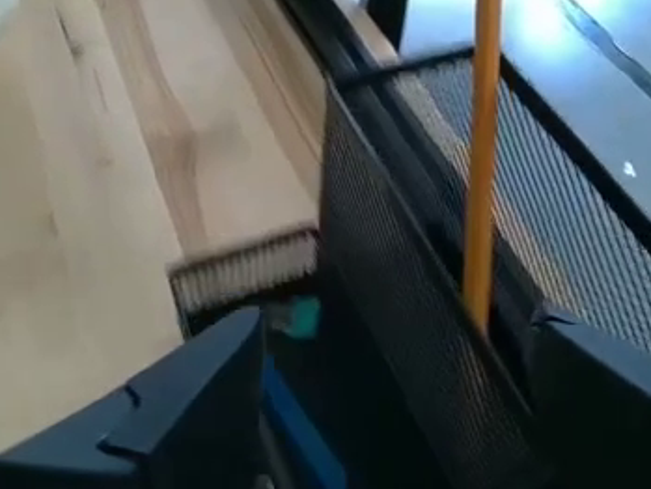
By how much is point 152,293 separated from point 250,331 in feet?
0.497

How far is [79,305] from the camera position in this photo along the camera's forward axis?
230 mm

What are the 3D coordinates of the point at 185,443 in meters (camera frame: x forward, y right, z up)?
(0.067, -0.015, -0.022)

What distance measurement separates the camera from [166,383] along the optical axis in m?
0.074

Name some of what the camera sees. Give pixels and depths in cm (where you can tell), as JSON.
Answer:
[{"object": "pencil", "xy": [482, 114], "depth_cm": 16.1}, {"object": "organizer", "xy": [521, 247]}]

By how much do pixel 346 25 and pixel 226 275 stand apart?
17.3 cm

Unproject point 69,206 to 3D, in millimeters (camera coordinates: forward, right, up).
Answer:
(256, -106, 16)

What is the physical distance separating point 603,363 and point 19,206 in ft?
0.791

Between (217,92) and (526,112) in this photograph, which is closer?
(526,112)

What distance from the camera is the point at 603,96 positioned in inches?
64.49

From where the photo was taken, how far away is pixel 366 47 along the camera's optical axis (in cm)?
30.8

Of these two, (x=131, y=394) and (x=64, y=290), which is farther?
(x=64, y=290)

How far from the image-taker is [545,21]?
181.1 cm

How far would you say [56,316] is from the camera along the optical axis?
22.6 centimetres

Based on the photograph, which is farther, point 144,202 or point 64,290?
point 144,202

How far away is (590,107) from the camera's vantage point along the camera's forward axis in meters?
1.602

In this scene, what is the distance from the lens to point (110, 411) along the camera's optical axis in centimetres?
6.7

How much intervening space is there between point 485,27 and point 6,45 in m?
0.257
